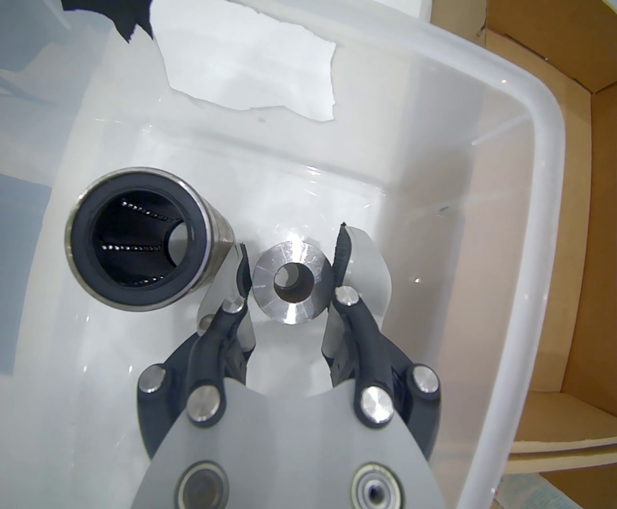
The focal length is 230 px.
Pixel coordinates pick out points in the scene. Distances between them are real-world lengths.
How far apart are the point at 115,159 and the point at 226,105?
0.09 m

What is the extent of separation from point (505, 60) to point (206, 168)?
15.7 centimetres

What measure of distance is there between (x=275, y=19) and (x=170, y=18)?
3.9 cm

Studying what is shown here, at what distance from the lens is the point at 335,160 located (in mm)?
152

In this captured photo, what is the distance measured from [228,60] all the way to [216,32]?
0.46 inches

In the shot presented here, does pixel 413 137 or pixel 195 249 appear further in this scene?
pixel 413 137

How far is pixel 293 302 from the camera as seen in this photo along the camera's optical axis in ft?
0.33

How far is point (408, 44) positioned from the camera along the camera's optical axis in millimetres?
68

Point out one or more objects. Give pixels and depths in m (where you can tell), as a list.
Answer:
- clear plastic bin (540,203)
- larger linear bearing (140,241)
- small silver metal sleeve (292,289): 0.109 m
- torn white label (250,63): 0.089 m

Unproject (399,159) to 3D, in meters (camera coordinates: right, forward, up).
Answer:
(0.058, 0.134, 0.050)

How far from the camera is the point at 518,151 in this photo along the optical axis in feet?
0.26

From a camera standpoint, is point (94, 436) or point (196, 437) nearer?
point (196, 437)

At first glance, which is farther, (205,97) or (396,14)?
(205,97)

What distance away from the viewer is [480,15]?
113 mm

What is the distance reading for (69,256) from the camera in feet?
0.25

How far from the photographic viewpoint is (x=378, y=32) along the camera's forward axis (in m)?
0.07

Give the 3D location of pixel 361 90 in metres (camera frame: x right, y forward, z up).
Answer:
(0.024, 0.091, 0.062)

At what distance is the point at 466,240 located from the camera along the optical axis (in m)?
0.10
